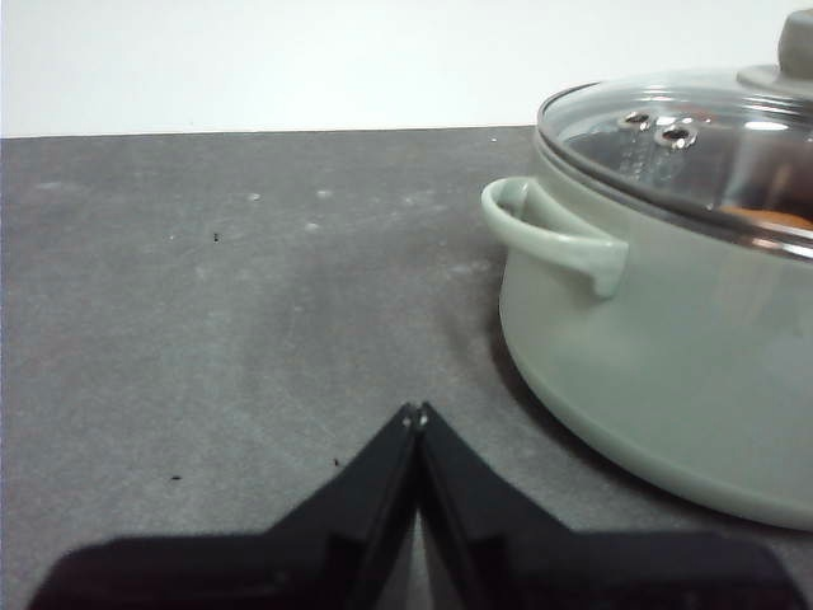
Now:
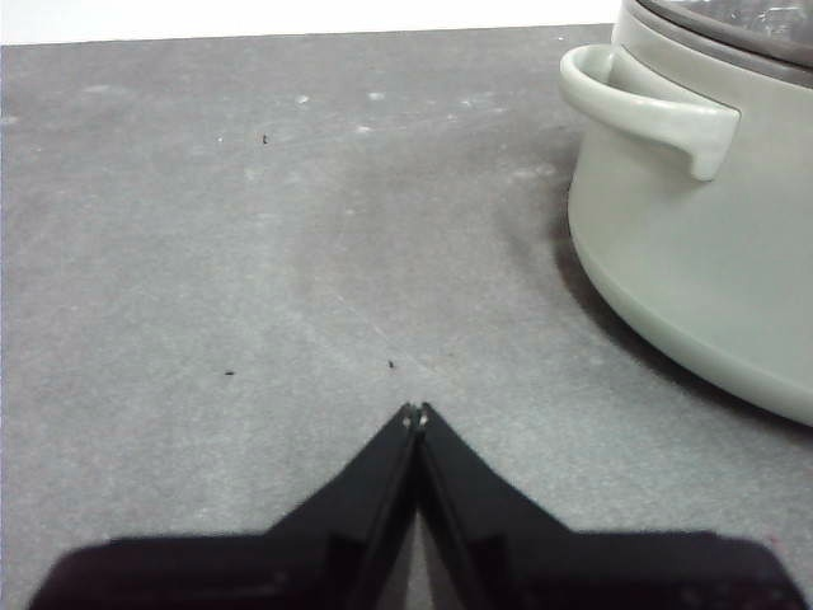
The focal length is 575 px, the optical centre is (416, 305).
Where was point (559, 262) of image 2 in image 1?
[494, 354]
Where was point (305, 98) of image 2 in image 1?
[256, 196]
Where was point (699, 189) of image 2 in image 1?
[603, 304]
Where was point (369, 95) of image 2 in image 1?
[317, 193]
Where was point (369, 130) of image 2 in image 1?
[317, 227]
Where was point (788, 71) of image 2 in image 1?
[666, 214]
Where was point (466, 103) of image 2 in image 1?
[408, 201]
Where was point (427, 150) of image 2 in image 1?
[372, 247]
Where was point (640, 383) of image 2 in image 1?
[569, 473]
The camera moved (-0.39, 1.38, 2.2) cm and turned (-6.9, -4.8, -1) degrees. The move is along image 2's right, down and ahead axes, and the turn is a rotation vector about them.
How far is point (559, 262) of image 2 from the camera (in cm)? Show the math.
In image 1: (494, 354)
Lens distortion: small
With the camera's turn undone = (494, 354) rotated by (6.9, 4.8, 1) degrees = (543, 287)
Shift in y = 287 − 262 = 25 px
Pixels from centre = 287 − 305 = -18 px
Depth = (focal length × move down − pixels from centre × move ahead) / shift = (575 × 1.38 − (-18) × 2.2) / 25 = (793.5 − (-39.6)) / 25 = 833.1 / 25 = 33.3 cm
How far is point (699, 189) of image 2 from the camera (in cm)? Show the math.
In image 1: (603, 304)
Lens distortion: small
With the camera's turn undone = (603, 304) rotated by (6.9, 4.8, 1) degrees = (660, 237)
Shift in y = 237 − 189 = 48 px
Pixels from centre = 237 − 305 = -68 px
Depth = (focal length × move down − pixels from centre × move ahead) / shift = (575 × 1.38 − (-68) × 2.2) / 48 = (793.5 − (-149.6)) / 48 = 943.1 / 48 = 19.6 cm
